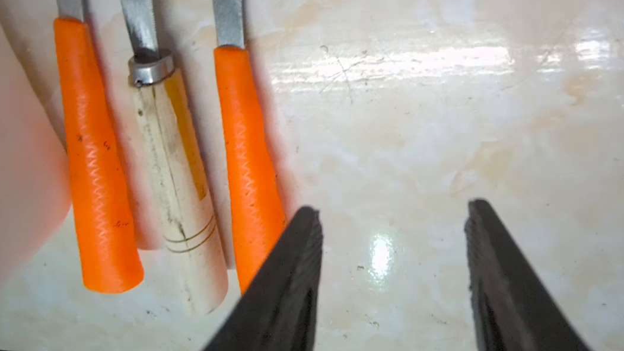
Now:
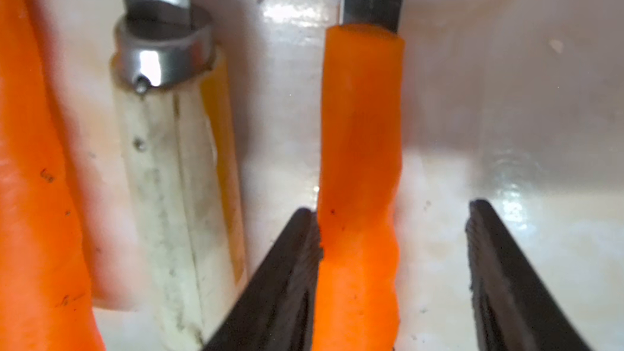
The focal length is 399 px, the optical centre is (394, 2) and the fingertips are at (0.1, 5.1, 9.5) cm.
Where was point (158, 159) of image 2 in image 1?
[148, 119]
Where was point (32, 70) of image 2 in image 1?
[98, 89]
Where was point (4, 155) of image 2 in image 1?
[87, 132]
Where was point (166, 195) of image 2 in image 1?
[154, 138]
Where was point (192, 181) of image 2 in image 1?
[165, 131]
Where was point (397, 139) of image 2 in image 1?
[258, 104]
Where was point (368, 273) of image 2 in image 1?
[252, 176]
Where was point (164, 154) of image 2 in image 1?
[151, 116]
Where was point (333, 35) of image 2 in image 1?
[220, 55]
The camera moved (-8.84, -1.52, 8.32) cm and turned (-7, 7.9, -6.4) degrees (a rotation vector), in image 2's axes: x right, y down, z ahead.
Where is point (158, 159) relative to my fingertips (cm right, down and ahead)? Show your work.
In image 1: (148, 119)
Lens distortion: small
With the camera's turn undone = (148, 119) rotated by (7, -7.9, 6.4) degrees = (62, 44)
Parallax in y = 44 − 159 = -115 px
Pixels from centre = 44 − 2 = 42 px
Depth = (focal length × move down − pixels from centre × move ahead) / parallax = (399 × (-1.52) − 42 × 8.32) / (-115) = (-606.48 − 349.44) / (-115) = -955.92 / (-115) = 8.3 cm
Right of the camera ≈ -4.9 cm
Down from the camera ≈ 3.1 cm
From the fingertips = (right, down, depth) − fingertips = (-4.9, 3.1, 8.3) − (0.1, 5.1, 9.5) = (-5.0, -2.0, -1.2) cm
Would closing now pinch that exact spot? no
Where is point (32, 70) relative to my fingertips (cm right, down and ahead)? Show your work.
In image 1: (98, 89)
Lens distortion: small, but non-square pixels can throw off triangulation
Estimated depth ≈ 9.4 cm
Right of the camera = (x − centre x) × depth / focal length = (32 − 394) × 9.4 / 399 = -8.5 cm
Down from the camera = (y − centre y) × depth / focal length = (70 − 2) × 9.4 / 399 = 1.6 cm
From the fingertips = (right, down, depth) − fingertips = (-8.5, 1.6, 9.4) − (0.1, 5.1, 9.5) = (-8.6, -3.5, -0.1) cm
Would closing now pinch that exact spot? no
